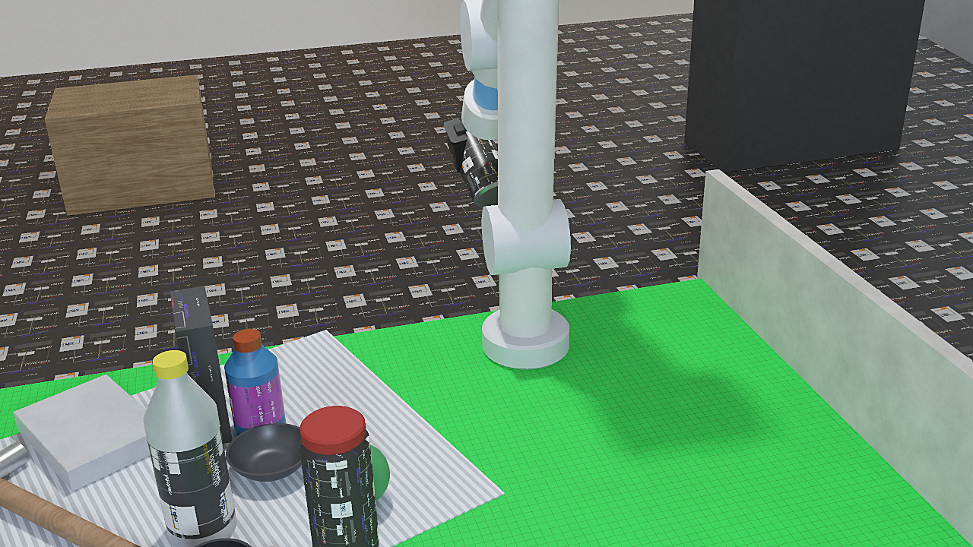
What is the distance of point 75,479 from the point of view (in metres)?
1.087

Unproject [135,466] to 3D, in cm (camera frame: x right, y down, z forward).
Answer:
(-38.7, 21.4, 112.5)

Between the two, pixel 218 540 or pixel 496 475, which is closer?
pixel 218 540

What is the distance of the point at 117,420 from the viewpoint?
45.54 inches

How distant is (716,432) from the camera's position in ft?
3.802

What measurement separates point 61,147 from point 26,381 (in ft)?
3.562

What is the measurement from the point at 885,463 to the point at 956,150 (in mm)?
3113

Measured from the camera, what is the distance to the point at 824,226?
326.8 centimetres

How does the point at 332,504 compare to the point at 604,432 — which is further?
the point at 604,432

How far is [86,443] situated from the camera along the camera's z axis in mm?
1120

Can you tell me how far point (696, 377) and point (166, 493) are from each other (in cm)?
63.8

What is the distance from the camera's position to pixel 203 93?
4701 mm

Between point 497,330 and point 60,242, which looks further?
point 60,242

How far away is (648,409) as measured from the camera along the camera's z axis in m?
1.203

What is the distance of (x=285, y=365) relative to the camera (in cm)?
130.4

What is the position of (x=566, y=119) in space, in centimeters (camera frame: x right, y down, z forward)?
(33.4, -64.1, 424.9)

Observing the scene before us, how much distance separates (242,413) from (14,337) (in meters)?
1.897
